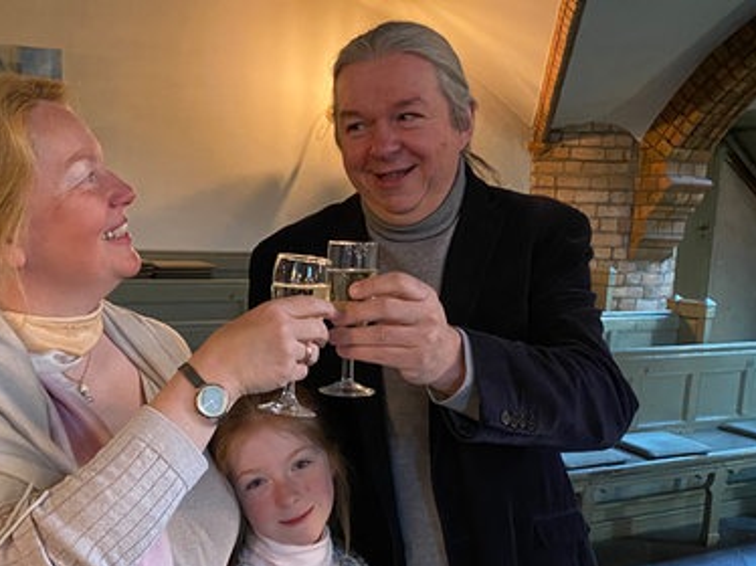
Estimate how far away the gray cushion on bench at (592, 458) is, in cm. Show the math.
Edge pixels: (563, 461), (629, 455)
Actual size ~ 32.8 cm
Size in pixels = sqrt((629 - 563)**2 + (461 - 455)**2) = 66 px
Focal length ~ 850 px
Depth = focal length * actual size / size in pixels = 850 * 32.8 / 66 = 422.4 cm
